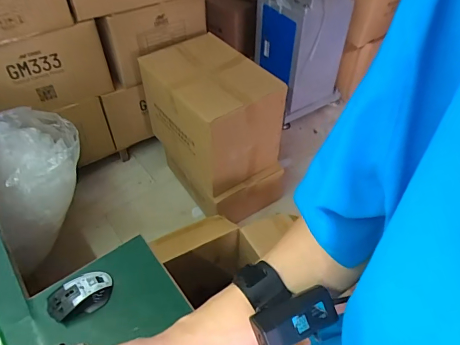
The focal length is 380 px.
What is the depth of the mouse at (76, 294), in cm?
71.5
